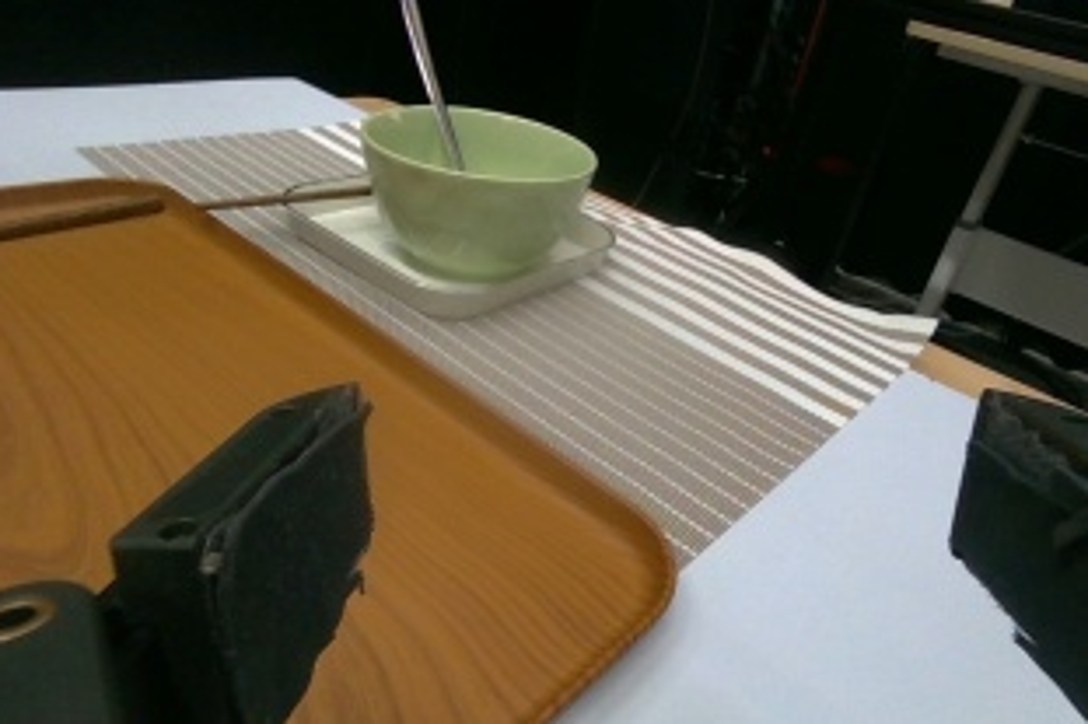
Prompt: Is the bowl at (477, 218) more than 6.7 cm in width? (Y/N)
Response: Y

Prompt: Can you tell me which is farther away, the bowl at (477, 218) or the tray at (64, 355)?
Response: the bowl

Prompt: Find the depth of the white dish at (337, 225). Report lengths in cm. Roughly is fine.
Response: 43 cm

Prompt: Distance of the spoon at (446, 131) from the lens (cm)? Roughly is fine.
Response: 43 cm

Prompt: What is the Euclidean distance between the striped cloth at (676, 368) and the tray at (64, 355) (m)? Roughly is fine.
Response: 0.26 m

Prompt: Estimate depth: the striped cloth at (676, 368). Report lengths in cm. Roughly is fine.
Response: 37 cm

